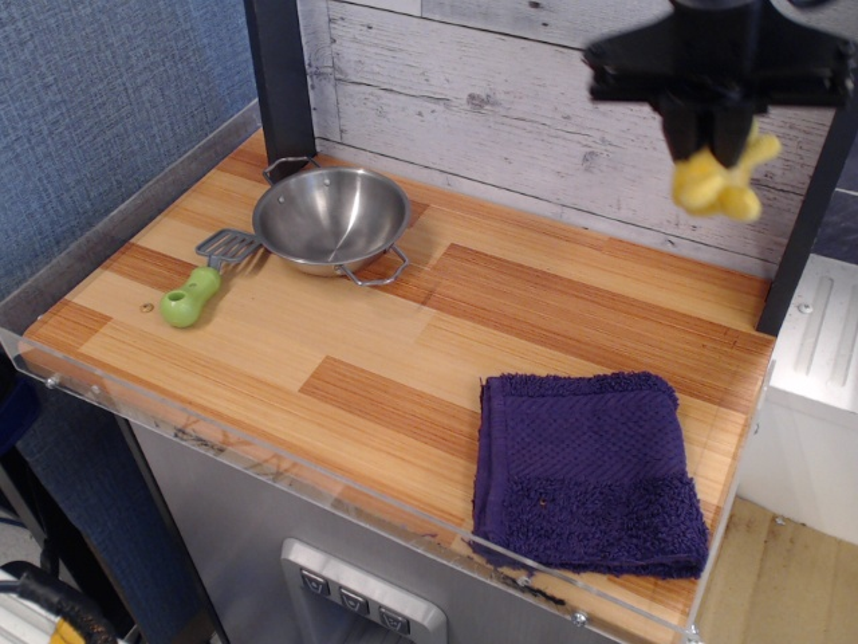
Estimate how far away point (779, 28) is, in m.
0.317
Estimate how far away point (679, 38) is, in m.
0.305
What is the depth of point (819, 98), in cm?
32.5
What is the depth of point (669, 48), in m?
0.328
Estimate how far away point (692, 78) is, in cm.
32.2
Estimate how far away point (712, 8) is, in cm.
27.7
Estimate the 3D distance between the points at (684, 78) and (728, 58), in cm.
2.0
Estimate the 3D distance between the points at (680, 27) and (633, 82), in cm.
5.0
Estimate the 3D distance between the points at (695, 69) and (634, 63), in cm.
2.5
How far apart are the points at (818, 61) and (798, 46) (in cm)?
1.0
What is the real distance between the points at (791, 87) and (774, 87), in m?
0.006
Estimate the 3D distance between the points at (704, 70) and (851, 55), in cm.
5.2
